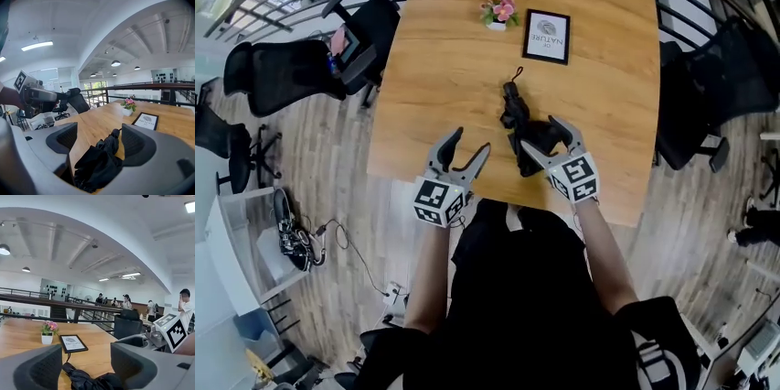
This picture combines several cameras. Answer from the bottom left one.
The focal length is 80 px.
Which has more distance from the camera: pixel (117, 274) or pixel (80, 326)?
That's pixel (117, 274).
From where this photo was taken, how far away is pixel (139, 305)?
The depth is 4768 mm.
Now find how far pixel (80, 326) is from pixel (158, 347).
It comes to 816 mm.
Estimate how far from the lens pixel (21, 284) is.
Around 4146 mm.
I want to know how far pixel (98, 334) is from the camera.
It's about 742 mm away.
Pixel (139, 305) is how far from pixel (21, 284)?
Just about 7765 mm.
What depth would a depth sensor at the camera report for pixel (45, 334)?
Approximately 393 mm.
